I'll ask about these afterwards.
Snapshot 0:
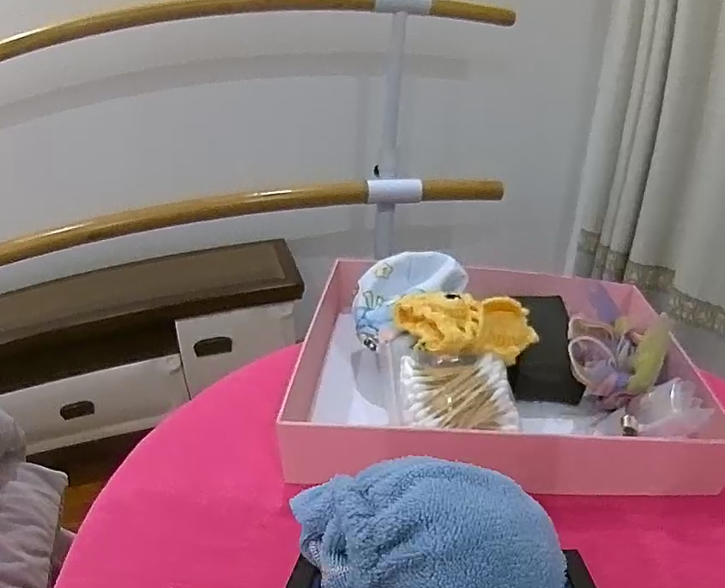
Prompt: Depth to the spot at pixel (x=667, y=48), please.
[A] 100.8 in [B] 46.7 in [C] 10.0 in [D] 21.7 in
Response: B

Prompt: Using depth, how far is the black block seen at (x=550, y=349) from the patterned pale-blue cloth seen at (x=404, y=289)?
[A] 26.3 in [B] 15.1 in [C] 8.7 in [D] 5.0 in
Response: D

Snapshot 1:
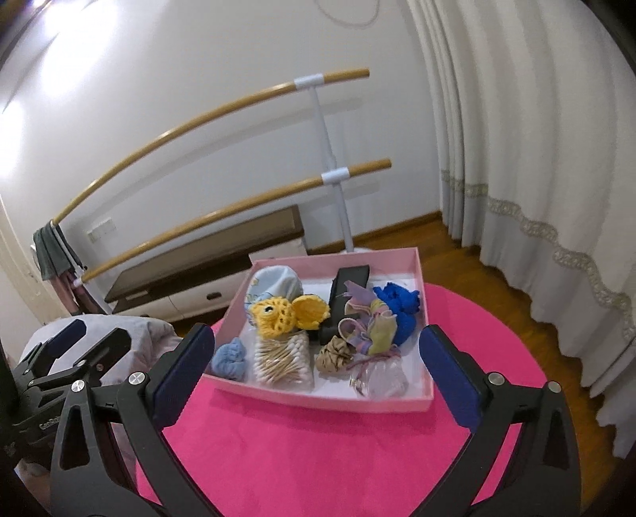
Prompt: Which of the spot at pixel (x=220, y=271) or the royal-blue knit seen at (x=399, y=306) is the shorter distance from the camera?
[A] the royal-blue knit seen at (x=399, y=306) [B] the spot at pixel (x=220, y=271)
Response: A

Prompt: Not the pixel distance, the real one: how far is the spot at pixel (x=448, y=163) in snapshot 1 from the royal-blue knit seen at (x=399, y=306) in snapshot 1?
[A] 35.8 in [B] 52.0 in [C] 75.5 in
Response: B

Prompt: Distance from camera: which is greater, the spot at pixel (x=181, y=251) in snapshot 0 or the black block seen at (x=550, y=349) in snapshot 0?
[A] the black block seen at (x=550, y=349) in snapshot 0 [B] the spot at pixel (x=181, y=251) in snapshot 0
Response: B

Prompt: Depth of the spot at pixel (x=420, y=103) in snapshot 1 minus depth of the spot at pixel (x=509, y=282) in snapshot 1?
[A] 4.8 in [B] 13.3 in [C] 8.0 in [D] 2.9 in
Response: C

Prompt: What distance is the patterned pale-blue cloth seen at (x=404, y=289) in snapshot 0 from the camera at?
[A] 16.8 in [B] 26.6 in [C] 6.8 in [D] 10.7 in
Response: A

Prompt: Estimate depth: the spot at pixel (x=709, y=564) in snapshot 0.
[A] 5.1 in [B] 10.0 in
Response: B

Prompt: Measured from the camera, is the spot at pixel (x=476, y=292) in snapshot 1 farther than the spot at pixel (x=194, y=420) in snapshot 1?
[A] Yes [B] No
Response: A

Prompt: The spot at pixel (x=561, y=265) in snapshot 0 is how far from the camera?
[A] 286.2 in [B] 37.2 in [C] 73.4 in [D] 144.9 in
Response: C

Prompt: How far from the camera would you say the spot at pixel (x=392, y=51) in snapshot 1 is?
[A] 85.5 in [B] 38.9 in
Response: B

